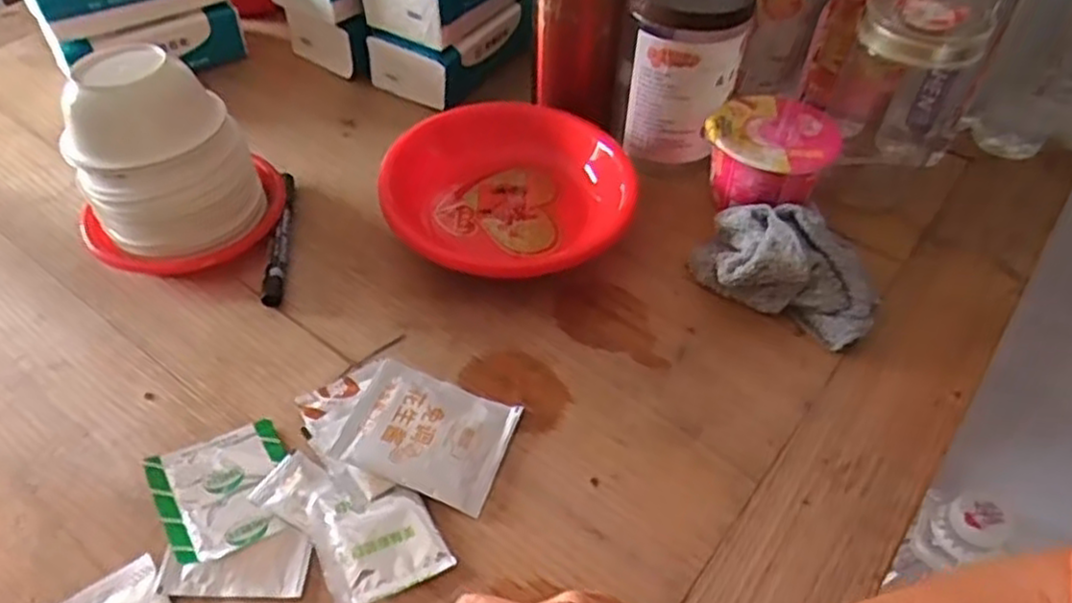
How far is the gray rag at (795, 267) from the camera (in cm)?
53.8
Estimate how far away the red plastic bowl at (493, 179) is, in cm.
56.9
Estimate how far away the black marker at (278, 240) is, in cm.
56.5
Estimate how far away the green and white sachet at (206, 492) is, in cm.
43.0
